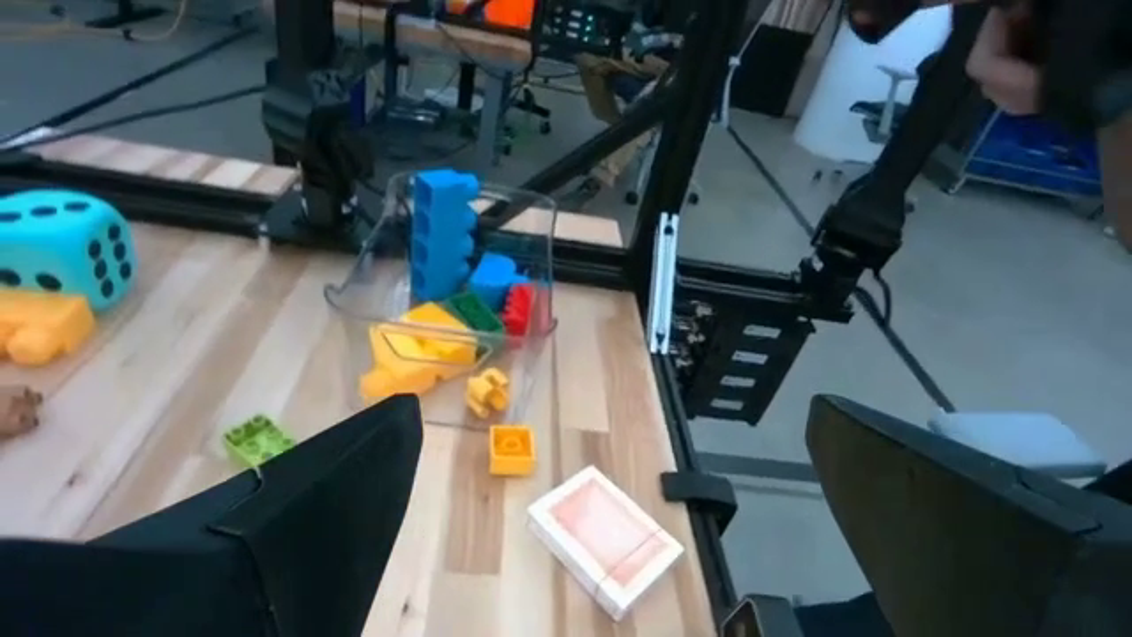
Prompt: How wide is the deck at pixel (x=607, y=535) from the gripper's point of view?
[A] 9.1 centimeters
[B] 14.8 centimeters
Response: [A]

Prompt: How far off is the deck at pixel (x=607, y=535) from whoever took this picture?
[A] 39.4 centimeters
[B] 313.4 centimeters
[C] 157.0 centimeters
[D] 78.7 centimeters
Response: [A]

